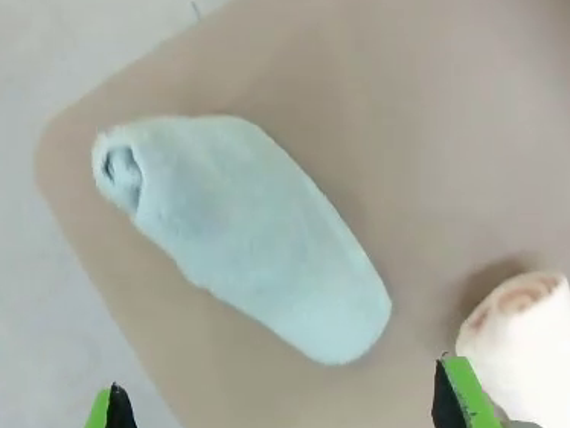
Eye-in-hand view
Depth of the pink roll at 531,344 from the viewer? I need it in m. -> Roughly 0.308 m.
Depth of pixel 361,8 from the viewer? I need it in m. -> Roughly 0.354 m.
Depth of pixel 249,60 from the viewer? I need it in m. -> Roughly 0.356 m.
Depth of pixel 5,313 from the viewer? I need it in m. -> Roughly 1.333 m.
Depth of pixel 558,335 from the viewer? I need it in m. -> Roughly 0.306 m.
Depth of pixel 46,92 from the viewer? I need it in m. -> Roughly 1.202 m.
